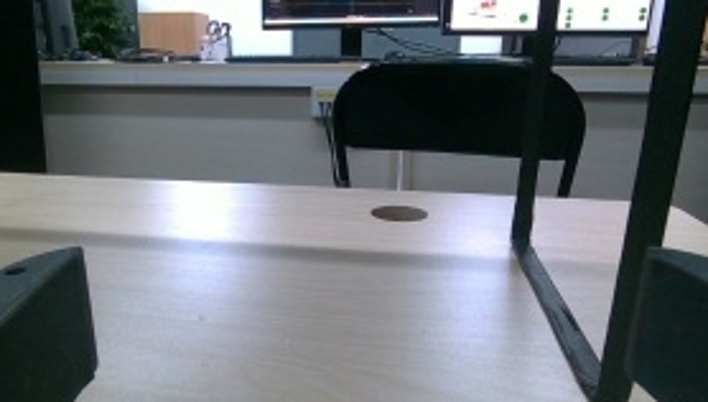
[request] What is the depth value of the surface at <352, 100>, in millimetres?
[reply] The depth is 1039 millimetres.
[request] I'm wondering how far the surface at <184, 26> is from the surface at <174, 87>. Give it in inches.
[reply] Just about 90.7 inches.
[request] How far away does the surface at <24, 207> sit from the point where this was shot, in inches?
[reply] I'd say 22.2 inches.
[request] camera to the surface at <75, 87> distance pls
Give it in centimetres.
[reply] Its depth is about 166.9 centimetres.
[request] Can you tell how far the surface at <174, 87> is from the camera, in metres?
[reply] It's roughly 1.645 metres from the lens.
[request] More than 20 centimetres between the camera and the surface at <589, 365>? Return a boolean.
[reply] true
